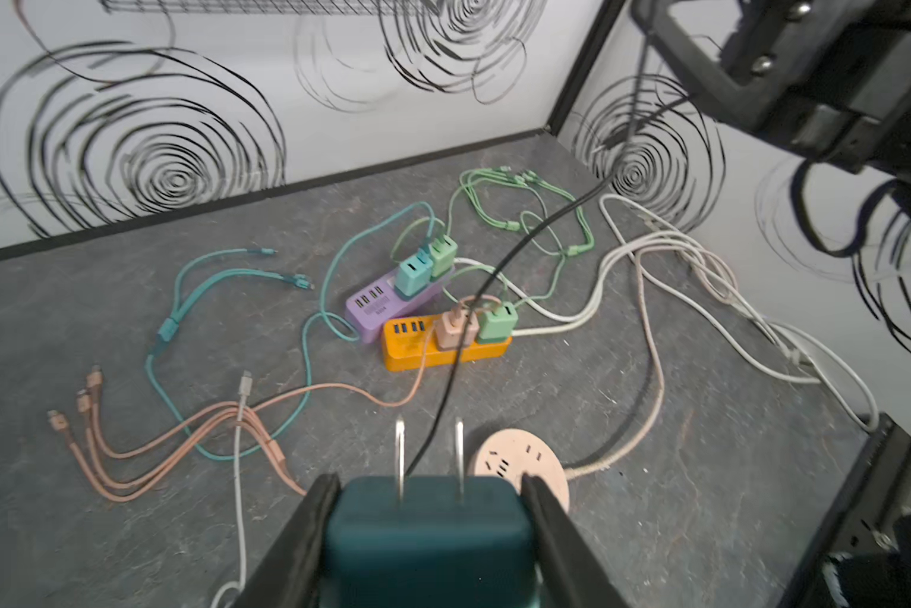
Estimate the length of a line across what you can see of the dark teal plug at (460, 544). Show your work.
True span ≈ 3.9 cm
Opposite edges: (324, 546), (534, 544)
Span in pixels = √((534 − 324)² + (546 − 544)²) = 210 px
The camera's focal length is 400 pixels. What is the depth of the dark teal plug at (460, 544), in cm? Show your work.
Distance = focal length × true span / span in pixels = 400 × 3.9 / 210 = 7.4 cm
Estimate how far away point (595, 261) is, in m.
0.66
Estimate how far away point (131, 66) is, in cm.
44.2
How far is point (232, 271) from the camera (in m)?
0.50
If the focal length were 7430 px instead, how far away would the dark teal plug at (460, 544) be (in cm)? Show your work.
Distance = focal length × true span / span in pixels = 7430 × 3.9 / 210 = 138.0 cm
